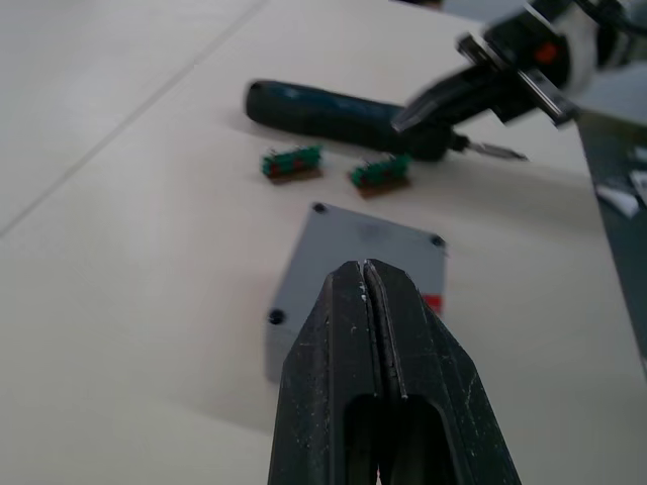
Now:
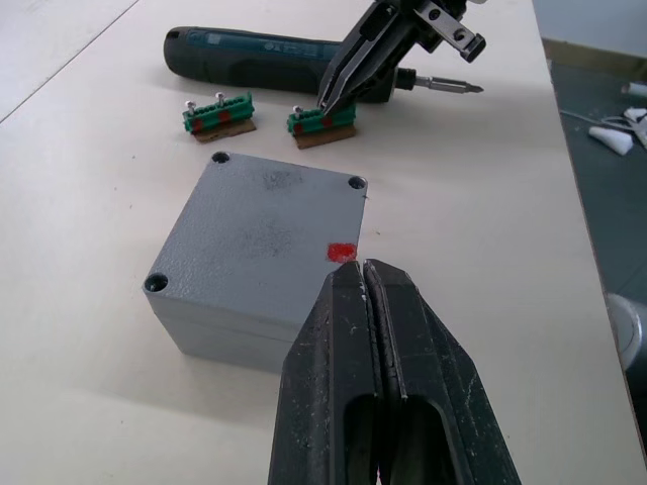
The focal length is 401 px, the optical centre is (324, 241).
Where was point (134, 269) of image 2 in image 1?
[223, 297]
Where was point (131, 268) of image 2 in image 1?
[220, 296]
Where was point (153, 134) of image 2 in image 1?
[232, 174]
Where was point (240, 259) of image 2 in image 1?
hidden
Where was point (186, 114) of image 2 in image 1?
[266, 159]
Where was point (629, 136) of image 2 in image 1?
[635, 201]
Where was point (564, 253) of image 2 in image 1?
[601, 314]
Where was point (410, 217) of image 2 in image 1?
[464, 270]
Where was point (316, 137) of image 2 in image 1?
[376, 189]
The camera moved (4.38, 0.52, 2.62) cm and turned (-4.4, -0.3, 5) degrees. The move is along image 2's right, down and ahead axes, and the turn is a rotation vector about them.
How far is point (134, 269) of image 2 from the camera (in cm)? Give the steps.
In image 1: (223, 297)
Lens distortion: small
Without the rotation = (223, 297) rotated by (4.4, 0.3, -5) degrees = (230, 274)
Parallax in x = 230 − 134 = 96 px
Pixels from centre = 230 − 324 = -94 px
Depth = (focal length × move right − pixels from centre × move ahead) / parallax = (401 × 4.38 − (-94) × 2.62) / 96 = (1756.38 − (-246.28)) / 96 = 2002.66 / 96 = 20.9 cm
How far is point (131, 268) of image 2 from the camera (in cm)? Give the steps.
In image 1: (220, 296)
Lens distortion: small
Without the rotation = (220, 296) rotated by (4.4, 0.3, -5) degrees = (227, 274)
Parallax in x = 227 − 131 = 96 px
Pixels from centre = 227 − 324 = -97 px
Depth = (focal length × move right − pixels from centre × move ahead) / parallax = (401 × 4.38 − (-97) × 2.62) / 96 = (1756.38 − (-254.14)) / 96 = 2010.52 / 96 = 20.9 cm
